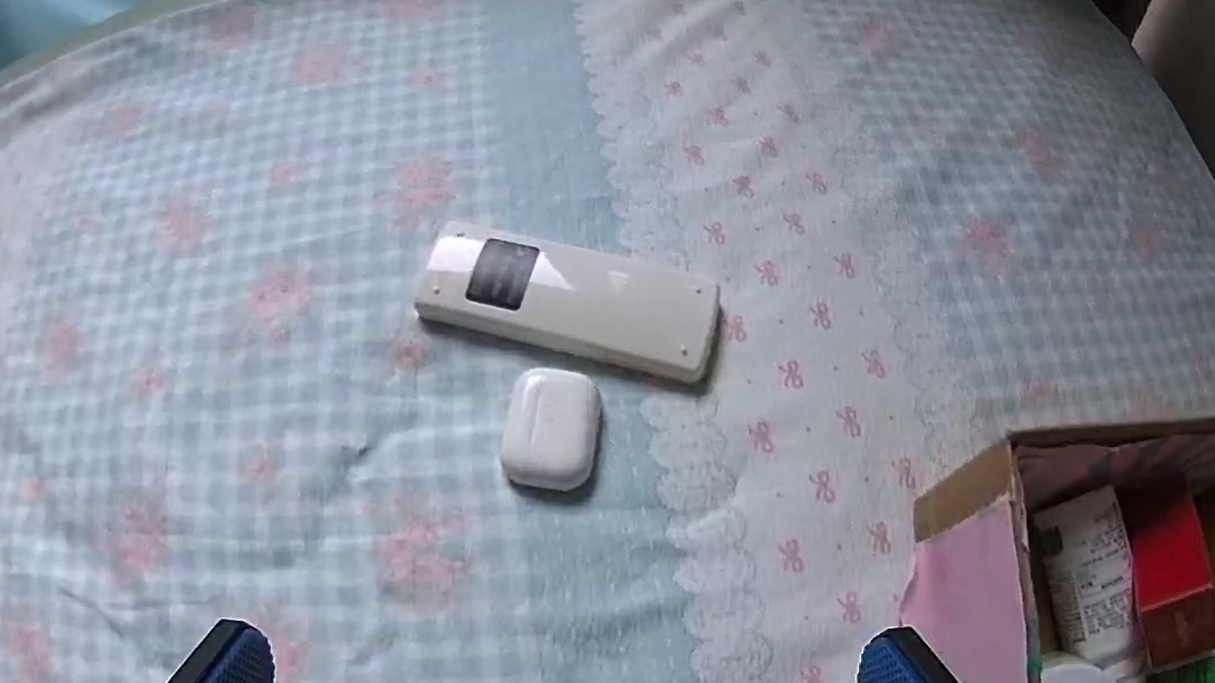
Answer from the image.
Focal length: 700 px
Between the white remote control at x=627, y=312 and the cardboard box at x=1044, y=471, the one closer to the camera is the cardboard box.
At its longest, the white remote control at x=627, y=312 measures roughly 15.3 cm.
